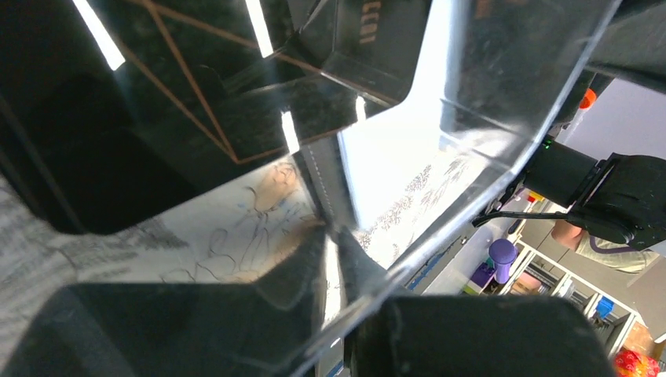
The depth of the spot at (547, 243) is 4.057 m.
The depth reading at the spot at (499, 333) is 0.031 m.
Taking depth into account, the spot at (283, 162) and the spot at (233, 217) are 0.023 m apart.
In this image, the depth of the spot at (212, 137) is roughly 0.083 m.
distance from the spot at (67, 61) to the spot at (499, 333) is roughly 0.074 m
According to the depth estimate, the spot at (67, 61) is 0.056 m from the camera.
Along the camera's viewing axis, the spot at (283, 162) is 0.109 m out.
